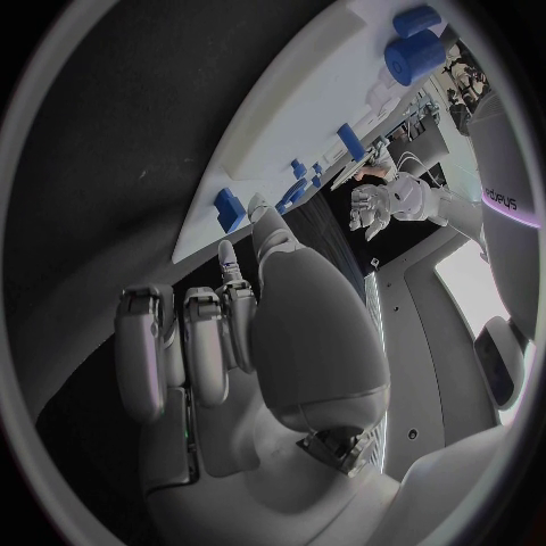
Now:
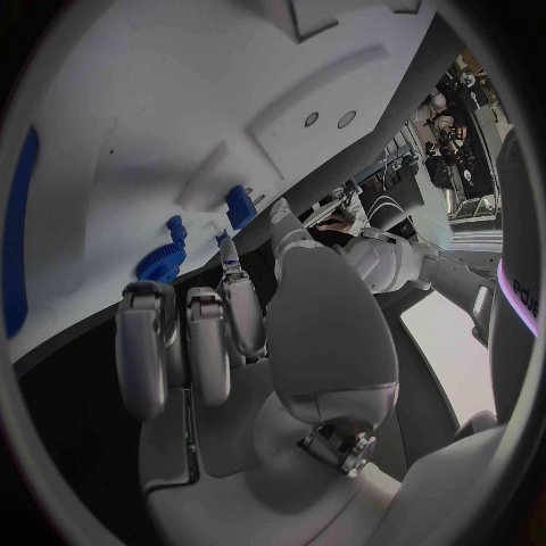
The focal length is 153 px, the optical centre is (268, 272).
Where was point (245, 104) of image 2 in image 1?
[353, 127]
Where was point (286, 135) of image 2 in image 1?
[359, 133]
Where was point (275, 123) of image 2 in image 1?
[358, 131]
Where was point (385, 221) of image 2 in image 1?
[413, 170]
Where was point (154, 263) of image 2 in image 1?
[298, 190]
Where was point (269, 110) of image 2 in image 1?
[357, 127]
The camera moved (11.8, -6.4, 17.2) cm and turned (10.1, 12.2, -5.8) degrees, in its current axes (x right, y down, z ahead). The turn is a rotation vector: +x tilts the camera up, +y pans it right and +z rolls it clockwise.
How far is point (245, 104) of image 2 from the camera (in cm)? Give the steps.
Match in image 1: (353, 127)
Lens distortion: too large to triangulate
Estimated depth ≈ 6.1 cm
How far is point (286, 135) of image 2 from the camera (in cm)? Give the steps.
Match in image 1: (359, 133)
Lens distortion: too large to triangulate
Estimated depth ≈ 9.4 cm
